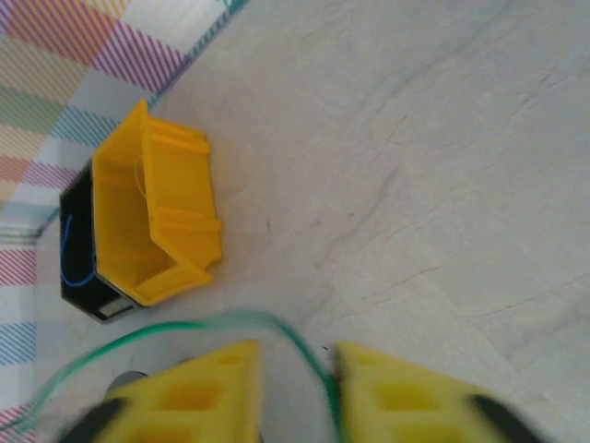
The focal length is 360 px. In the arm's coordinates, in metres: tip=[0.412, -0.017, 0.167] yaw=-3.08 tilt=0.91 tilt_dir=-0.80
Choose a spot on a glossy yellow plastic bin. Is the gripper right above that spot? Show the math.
Glossy yellow plastic bin: pixel (157, 223)
Spot straight below the gripper: (467, 317)
Error right in the image ≈ -0.220 m
Error up in the image ≈ 0.074 m
Image right, in the arm's axes = (cos(yaw), sin(yaw)) = (cos(-3.08), sin(-3.08)) = (-0.998, -0.062)
Image up, in the arm's axes = (-sin(yaw), cos(yaw)) = (0.062, -0.998)
Move = error right × image right + error up × image up = -0.220 × (-0.998, -0.062) + 0.074 × (0.062, -0.998) = (0.224, -0.060) m
Target = tip + move = (0.412, -0.017) + (0.224, -0.060) = (0.636, -0.077) m
Distance to move = √(0.224² + (-0.060)²) = 0.232 m
Lined up (within 0.02 m)? 0.232 ≥ 0.02, so no
